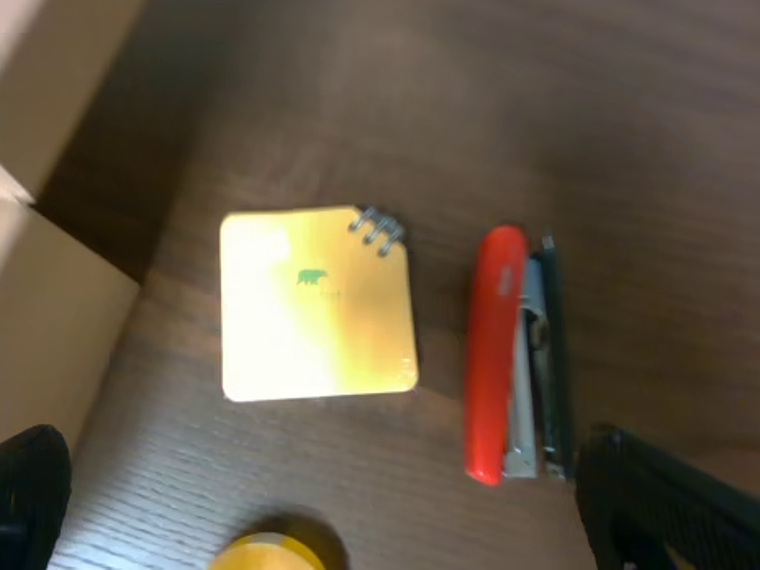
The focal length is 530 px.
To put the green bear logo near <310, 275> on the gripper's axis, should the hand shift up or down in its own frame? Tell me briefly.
You'd move down.
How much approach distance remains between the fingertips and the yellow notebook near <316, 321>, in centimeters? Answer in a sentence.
The yellow notebook near <316, 321> lies ahead of the gripper tips, along the gripper axis, by 12.4 centimeters.
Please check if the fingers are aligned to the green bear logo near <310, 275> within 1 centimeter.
no
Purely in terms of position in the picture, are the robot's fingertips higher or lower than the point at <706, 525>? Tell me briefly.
In the picture, the robot's fingertips appear higher than the point at <706, 525>.
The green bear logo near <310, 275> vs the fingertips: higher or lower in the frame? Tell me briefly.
The green bear logo near <310, 275> is higher in the frame.
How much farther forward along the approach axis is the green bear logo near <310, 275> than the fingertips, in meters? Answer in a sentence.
Along where the gripper points, the separation between its tips and the green bear logo near <310, 275> is 0.136 meters.
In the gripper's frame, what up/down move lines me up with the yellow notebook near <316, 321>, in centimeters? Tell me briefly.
The gripper should go 4.1 centimeters down.
